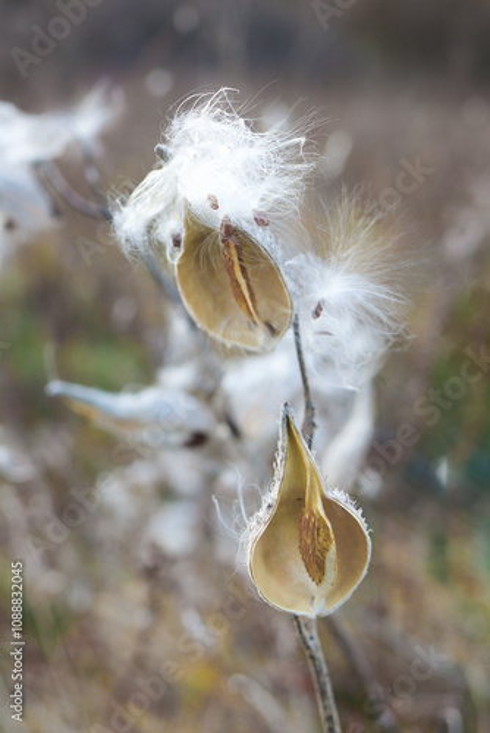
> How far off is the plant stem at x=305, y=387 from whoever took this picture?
16.6 in
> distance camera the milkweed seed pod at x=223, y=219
16.5 in
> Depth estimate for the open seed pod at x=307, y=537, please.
16.2 in
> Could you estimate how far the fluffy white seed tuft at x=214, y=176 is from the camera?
16.7 in
